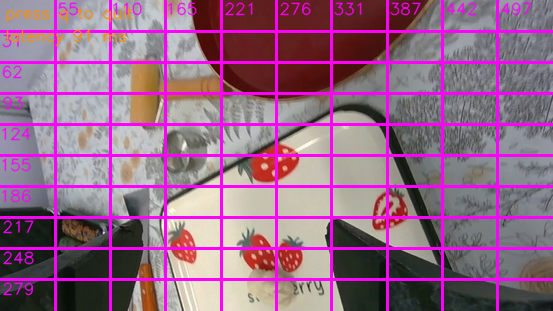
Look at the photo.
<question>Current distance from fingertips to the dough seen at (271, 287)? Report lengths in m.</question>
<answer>Around 0.228 m to the dough seen at (271, 287).</answer>
